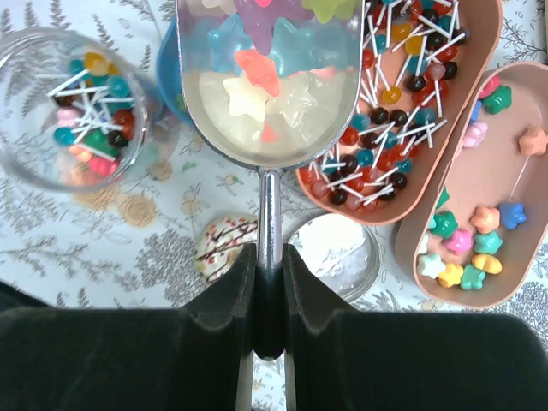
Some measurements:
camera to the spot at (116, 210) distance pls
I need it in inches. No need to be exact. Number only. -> 11
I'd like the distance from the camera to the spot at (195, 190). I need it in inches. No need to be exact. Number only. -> 11
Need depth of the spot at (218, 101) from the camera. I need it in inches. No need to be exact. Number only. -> 5
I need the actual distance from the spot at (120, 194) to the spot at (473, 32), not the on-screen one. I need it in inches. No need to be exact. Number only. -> 12
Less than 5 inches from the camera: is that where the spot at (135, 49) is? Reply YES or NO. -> NO
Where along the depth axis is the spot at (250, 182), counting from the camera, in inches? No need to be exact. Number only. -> 11
